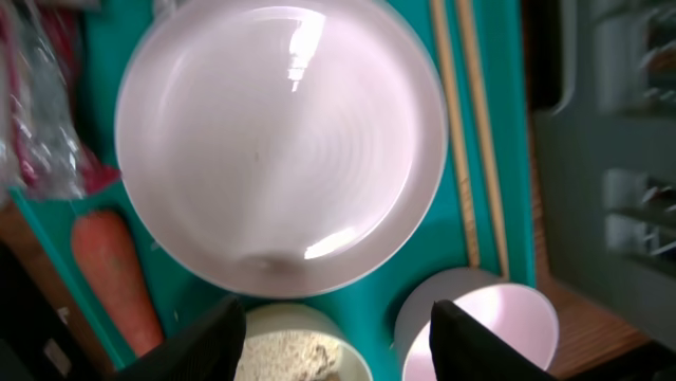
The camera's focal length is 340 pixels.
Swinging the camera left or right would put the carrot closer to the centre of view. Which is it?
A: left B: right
A

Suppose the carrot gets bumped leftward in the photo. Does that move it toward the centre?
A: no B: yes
A

